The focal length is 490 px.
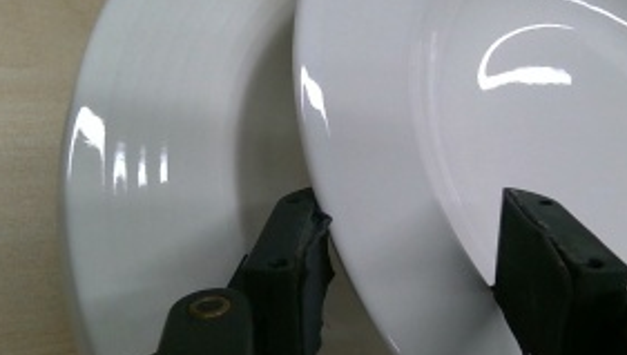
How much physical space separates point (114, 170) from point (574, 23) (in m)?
0.167

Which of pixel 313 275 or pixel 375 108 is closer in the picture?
pixel 313 275

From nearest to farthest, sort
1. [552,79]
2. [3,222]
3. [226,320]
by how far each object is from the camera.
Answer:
1. [226,320]
2. [3,222]
3. [552,79]

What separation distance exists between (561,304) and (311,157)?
4.8 centimetres

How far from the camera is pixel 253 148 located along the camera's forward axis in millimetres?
95

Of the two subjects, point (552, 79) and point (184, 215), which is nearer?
point (184, 215)

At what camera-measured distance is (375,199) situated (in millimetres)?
91

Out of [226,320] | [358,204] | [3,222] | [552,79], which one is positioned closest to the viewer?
[226,320]

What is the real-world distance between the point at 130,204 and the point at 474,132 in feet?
0.329

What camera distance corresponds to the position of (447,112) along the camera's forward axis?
14.4 cm

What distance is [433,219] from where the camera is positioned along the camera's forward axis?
0.093 m

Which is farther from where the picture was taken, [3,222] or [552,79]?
[552,79]

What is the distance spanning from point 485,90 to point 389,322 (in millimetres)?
100

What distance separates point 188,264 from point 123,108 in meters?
0.032

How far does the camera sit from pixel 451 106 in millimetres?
146

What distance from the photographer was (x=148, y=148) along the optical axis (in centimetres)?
9.5

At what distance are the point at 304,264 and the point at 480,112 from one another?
99 mm

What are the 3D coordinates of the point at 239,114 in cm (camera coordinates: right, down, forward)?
(-1.5, -1.3, 10.8)

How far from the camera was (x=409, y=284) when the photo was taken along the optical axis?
86 millimetres

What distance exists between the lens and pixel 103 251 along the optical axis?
0.281 ft

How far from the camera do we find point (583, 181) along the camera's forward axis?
0.505 feet

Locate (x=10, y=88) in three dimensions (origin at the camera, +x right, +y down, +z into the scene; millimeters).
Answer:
(-75, -22, 132)

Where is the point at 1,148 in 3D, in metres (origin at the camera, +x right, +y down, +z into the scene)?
(-0.073, -0.007, 0.125)
